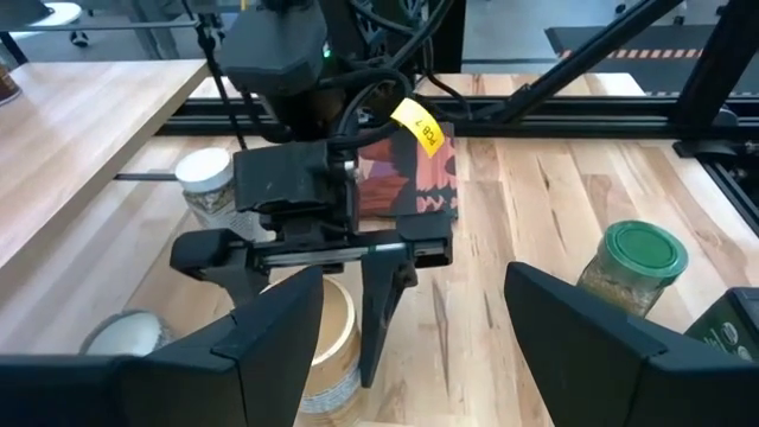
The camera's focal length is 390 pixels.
Input: If you stood where the camera is, facing the same way, which way, right or left, would you turn your head to look straight at the spice jar at [204, 171]?
Output: Left.
Input: If the spice jar at [204, 171] is to end up where the green-lidded jar at [638, 262] is now, must it go left or right in the camera view?
Output: Right.
Input: Pushed sideways the short way to the frame's border, which border does the green-lidded jar at [638, 262] hit, left or right?
Output: Right.
